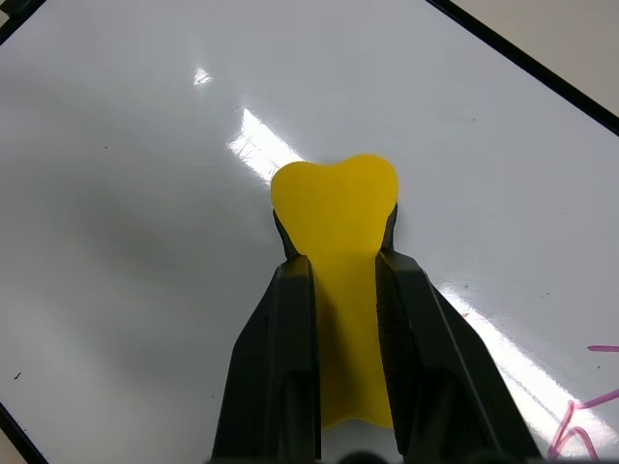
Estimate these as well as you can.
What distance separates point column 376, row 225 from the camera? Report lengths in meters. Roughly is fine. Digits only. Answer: 0.10
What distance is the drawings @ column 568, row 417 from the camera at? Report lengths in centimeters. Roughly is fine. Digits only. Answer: 11
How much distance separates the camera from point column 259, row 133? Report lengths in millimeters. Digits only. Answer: 127
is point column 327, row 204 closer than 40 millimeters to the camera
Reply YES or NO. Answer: NO
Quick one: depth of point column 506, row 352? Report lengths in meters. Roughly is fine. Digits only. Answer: 0.11
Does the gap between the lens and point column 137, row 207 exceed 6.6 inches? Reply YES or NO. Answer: NO
